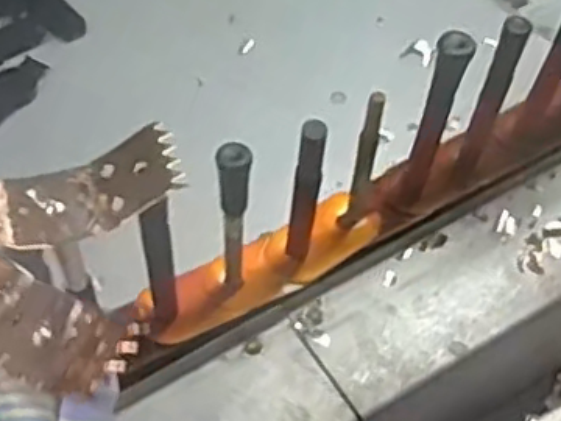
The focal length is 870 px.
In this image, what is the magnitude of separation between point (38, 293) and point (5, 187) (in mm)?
63

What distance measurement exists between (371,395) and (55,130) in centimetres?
32.1

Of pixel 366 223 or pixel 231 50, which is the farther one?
pixel 231 50

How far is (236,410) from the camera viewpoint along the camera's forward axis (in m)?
0.556

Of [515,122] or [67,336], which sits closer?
[67,336]

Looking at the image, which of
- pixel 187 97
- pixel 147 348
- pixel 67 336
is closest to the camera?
pixel 67 336

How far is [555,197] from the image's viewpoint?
0.670 metres

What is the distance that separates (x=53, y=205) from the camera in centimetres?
42.2

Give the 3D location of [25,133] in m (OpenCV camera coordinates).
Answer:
(-0.202, -0.061, 0.682)

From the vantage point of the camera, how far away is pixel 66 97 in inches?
27.38

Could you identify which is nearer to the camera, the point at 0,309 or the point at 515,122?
the point at 0,309

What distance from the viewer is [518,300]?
2.017 ft

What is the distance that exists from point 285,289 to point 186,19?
11.11 inches

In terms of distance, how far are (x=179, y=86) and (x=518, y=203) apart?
27.9 centimetres

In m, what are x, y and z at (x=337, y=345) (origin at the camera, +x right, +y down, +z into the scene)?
(0.039, 0.092, 0.590)

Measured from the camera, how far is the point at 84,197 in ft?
1.397

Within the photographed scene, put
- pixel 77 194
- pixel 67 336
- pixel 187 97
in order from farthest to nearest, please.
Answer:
pixel 187 97 → pixel 77 194 → pixel 67 336

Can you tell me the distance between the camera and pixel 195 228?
0.673 meters

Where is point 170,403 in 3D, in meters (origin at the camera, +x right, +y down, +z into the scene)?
(-0.071, 0.124, 0.551)

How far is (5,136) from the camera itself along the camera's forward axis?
2.237 ft

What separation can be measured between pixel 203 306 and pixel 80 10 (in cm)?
31.4

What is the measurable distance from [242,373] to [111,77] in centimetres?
27.8

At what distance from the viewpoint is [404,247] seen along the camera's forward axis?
632mm
